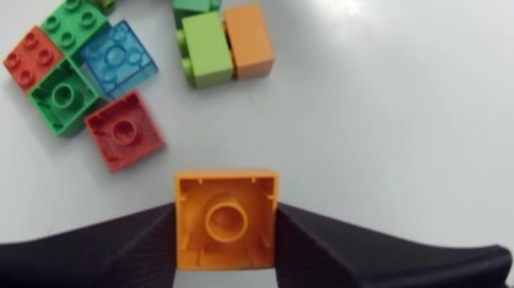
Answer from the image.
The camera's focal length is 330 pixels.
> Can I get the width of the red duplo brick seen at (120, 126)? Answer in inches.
That'd be about 1.3 in.
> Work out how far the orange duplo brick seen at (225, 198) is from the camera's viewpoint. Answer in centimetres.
Estimated at 9.5 cm.
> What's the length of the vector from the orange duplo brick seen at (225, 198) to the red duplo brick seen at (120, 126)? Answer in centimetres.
Looks like 8.8 cm.
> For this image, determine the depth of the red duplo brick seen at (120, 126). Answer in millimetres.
Depth: 162 mm.
